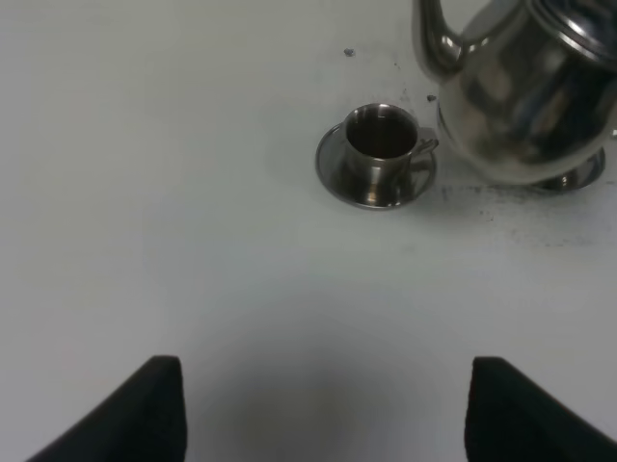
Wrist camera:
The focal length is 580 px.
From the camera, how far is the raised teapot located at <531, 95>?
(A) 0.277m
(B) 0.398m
A
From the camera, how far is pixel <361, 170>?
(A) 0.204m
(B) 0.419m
B
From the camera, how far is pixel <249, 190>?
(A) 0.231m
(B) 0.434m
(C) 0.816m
B
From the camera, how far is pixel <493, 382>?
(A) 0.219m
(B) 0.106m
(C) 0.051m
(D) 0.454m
B
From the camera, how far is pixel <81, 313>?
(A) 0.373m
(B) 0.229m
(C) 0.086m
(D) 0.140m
A
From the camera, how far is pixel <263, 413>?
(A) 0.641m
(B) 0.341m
B
